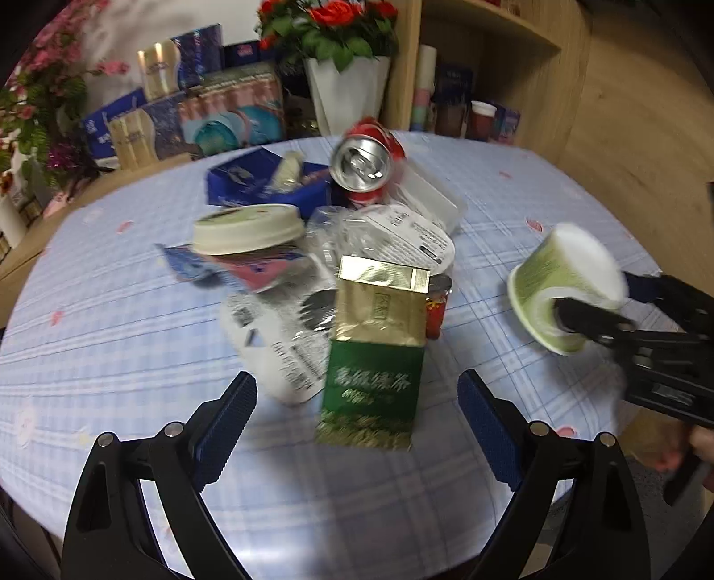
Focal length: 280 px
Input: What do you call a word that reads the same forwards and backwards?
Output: A palindrome
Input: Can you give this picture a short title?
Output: Clearing a Cluttered Table
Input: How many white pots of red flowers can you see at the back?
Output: There is one white pot of red flowers.
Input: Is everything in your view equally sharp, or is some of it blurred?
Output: No, some of it is blurred, such as the cup held by the gripper on the right.
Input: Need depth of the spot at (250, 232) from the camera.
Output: Approx. 0.161 m.
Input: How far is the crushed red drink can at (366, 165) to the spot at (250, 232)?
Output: Approx. 0.118 m.
